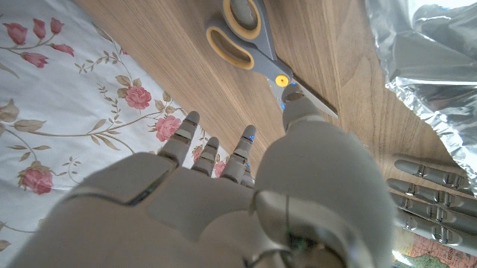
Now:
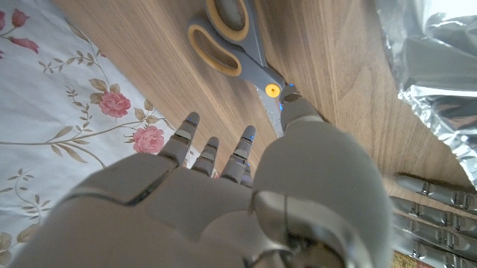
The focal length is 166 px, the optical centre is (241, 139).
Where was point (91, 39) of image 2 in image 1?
[115, 39]
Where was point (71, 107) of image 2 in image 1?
[104, 102]
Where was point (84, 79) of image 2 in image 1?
[111, 76]
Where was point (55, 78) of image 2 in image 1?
[89, 77]
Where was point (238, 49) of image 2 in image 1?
[251, 46]
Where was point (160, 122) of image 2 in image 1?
[177, 112]
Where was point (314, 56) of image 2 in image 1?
[318, 49]
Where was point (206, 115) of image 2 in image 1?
[220, 103]
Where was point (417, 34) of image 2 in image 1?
[405, 30]
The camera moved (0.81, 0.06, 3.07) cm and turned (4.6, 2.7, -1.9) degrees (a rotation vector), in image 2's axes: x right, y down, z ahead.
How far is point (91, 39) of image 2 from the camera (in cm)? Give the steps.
Same point in image 1: (115, 39)
Lens distortion: small, but non-square pixels can throw off triangulation
Depth ~ 27.0 cm
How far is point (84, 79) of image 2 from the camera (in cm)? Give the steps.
Same point in image 1: (111, 76)
Lens distortion: small
With the camera's turn undone = (111, 76) rotated by (-4.6, -2.7, 1.9) degrees = (104, 84)
Parallax in x = 104 - 84 = 20 px
Pixels from centre = 104 - 241 = -137 px
Depth = (focal length * move right - pixels from centre * move ahead) / parallax = (166 * 0.81 - (-137) * 3.07) / 20 = (134.46 - (-420.59)) / 20 = 555.05 / 20 = 27.8 cm
